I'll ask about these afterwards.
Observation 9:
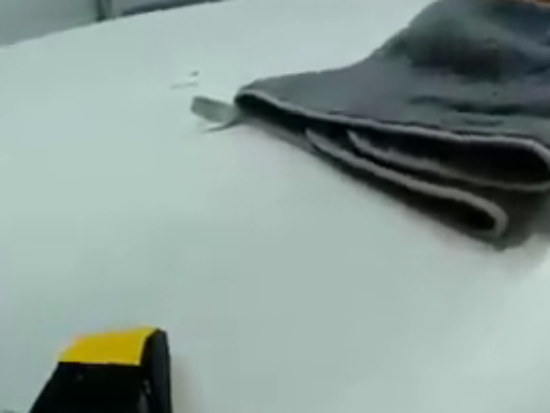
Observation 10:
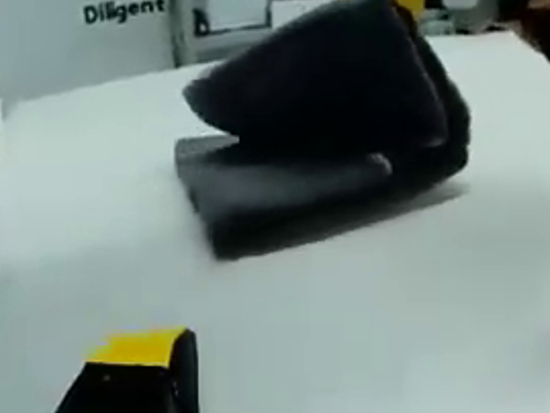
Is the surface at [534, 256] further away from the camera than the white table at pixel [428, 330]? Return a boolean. True
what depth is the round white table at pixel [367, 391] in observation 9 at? About 4.8 in.
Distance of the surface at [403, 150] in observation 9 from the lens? About 8.3 in.
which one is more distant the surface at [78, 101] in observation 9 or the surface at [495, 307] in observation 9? The surface at [78, 101] in observation 9.
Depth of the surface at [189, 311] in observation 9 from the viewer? About 6.2 in.
